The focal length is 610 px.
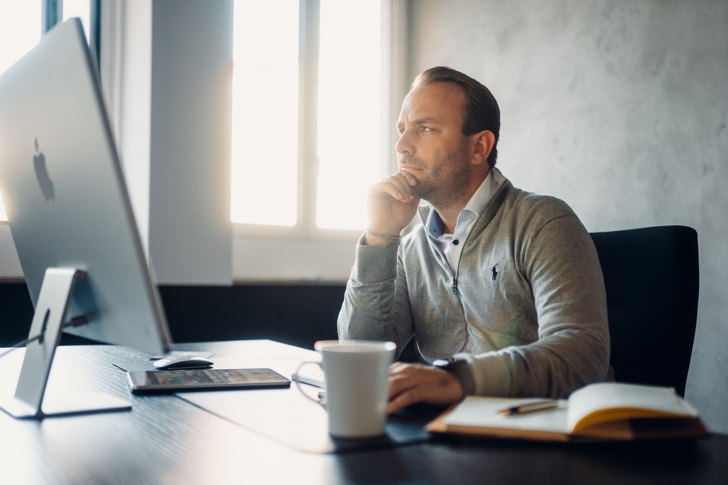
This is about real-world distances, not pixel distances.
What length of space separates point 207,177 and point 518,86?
155 centimetres

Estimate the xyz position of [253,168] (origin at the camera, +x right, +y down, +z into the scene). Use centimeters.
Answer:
(-58, -39, 323)

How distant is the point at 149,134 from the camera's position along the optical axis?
8.24 feet

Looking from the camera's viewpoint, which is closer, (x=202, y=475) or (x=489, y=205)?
(x=202, y=475)

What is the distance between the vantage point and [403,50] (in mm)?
3732

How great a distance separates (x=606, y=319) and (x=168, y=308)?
1858mm

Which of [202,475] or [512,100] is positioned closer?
[202,475]

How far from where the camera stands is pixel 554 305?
1144mm

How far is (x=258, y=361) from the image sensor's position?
130 cm

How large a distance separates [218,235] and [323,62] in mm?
1348

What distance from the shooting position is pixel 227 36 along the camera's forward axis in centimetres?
272

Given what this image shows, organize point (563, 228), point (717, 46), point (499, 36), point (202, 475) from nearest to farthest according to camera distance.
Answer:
point (202, 475), point (563, 228), point (717, 46), point (499, 36)

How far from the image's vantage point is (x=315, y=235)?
3369 millimetres

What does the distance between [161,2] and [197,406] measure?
2191 millimetres

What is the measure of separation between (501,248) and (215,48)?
1.82 meters

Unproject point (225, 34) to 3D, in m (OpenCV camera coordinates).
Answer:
(-0.62, -0.93, 2.72)

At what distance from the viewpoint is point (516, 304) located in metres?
1.40

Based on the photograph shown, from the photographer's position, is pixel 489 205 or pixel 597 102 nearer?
pixel 489 205

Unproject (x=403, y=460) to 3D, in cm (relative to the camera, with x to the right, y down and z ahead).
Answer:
(4, 21, 59)

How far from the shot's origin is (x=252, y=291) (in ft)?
8.96

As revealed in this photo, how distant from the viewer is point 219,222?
2699 millimetres

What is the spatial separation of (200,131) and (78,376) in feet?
5.68

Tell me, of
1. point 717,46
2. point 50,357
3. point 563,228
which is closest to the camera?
point 50,357
